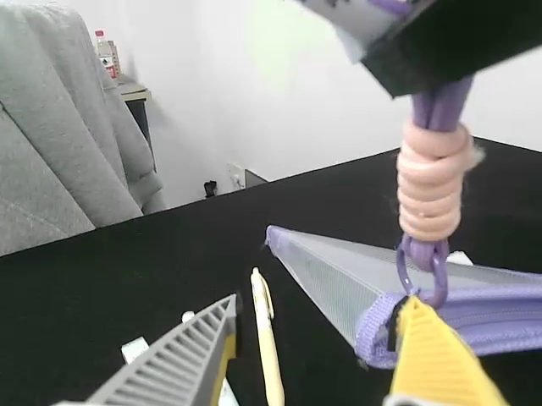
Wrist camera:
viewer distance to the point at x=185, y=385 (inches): 3
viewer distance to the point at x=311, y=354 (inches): 10
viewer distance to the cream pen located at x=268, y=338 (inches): 11
